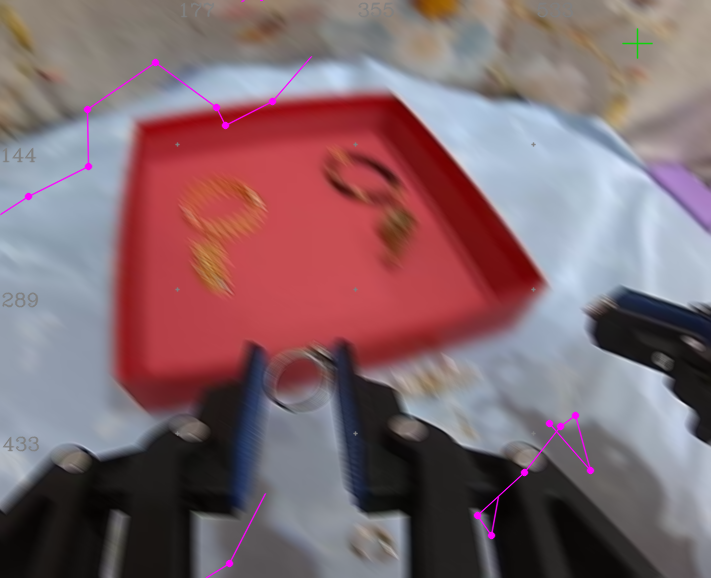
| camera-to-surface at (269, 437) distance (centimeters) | 19.2 |
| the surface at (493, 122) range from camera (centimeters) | 40.2 |
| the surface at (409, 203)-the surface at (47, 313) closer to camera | surface at (47, 313) |
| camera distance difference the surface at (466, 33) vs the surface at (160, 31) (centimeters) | 6.3 |
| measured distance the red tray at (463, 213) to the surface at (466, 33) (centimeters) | 25.9 |
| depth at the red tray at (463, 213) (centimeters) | 29.1 |
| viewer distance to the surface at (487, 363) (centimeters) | 23.9 |
